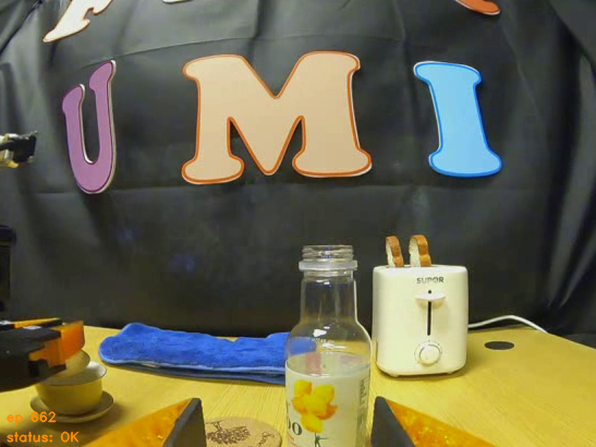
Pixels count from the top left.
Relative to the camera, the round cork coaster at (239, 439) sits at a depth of thirty centimetres.
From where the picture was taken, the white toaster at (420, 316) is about forty-nine centimetres away.
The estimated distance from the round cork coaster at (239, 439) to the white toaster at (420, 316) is thirty-three centimetres.
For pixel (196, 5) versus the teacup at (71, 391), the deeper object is pixel (196, 5).
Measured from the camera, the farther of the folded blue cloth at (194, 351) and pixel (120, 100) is pixel (120, 100).
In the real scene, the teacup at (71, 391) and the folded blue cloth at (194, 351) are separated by twenty-six centimetres, point to point.
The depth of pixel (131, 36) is eighty-three centimetres.
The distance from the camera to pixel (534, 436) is twenty-four centimetres.
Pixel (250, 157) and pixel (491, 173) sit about fifty-nine centimetres from each other.
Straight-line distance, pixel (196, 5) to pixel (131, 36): twenty-two centimetres.
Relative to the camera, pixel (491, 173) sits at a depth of seventy-five centimetres.
